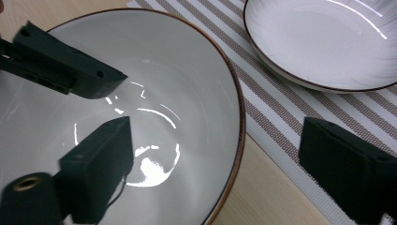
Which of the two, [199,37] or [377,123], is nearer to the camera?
[199,37]

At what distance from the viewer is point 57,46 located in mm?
81

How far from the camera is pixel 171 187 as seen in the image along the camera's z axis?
0.166 m

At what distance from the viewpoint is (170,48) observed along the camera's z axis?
0.356ft

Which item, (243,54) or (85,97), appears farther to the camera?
(243,54)

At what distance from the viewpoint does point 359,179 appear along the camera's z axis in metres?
0.061

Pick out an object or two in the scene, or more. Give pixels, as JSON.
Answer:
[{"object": "bowl", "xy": [178, 71]}]

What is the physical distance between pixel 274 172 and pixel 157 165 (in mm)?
105

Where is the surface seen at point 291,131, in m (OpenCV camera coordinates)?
(0.092, 0.019, 0.200)

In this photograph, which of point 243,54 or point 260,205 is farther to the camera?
point 243,54

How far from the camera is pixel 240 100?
76 millimetres

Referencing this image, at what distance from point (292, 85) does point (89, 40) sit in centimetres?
19.8

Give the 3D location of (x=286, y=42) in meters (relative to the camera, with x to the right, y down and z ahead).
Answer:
(0.104, -0.083, 0.241)

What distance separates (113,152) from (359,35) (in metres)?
0.298

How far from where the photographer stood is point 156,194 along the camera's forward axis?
0.170m

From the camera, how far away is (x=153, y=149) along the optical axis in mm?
170

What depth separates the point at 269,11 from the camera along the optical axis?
0.258 metres

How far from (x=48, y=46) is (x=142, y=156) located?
115mm
